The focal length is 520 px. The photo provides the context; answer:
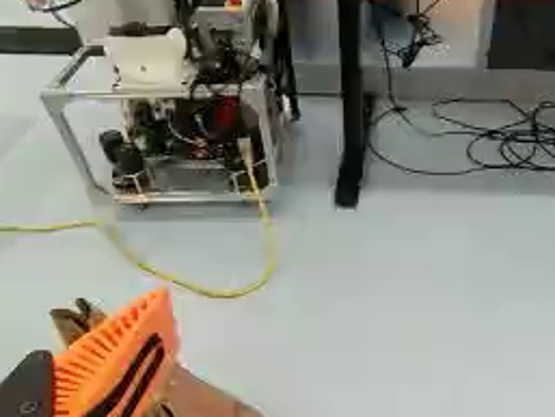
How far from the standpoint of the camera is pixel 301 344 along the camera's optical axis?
1.165m

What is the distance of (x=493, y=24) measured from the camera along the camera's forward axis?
1.611m

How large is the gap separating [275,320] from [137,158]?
593 mm

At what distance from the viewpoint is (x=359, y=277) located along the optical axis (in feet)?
4.195

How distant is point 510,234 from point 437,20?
778mm

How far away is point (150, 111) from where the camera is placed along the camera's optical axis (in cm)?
147.9

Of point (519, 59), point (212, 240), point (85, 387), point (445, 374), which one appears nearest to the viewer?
point (85, 387)

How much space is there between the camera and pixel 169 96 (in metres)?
1.258

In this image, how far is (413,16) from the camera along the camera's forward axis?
1.515 m

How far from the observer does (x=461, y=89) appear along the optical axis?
179.5cm

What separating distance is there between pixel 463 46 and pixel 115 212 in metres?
1.225

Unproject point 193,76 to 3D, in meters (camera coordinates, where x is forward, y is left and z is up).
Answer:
(1.262, 0.189, 0.307)

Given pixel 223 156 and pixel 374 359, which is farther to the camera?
pixel 223 156

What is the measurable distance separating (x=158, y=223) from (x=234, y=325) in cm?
43.1

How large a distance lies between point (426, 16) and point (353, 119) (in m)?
0.398

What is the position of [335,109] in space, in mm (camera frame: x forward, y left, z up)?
(1870, -214, 360)

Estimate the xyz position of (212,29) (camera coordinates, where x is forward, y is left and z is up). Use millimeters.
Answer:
(1334, 155, 445)

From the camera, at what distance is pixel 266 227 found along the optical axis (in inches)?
57.32

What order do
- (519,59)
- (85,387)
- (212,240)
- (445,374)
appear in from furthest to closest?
1. (519,59)
2. (212,240)
3. (445,374)
4. (85,387)

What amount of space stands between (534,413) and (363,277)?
49.5 centimetres

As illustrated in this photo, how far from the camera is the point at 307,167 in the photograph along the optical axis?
1.631 m

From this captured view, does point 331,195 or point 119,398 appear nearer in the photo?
point 119,398

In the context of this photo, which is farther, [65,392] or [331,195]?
[331,195]
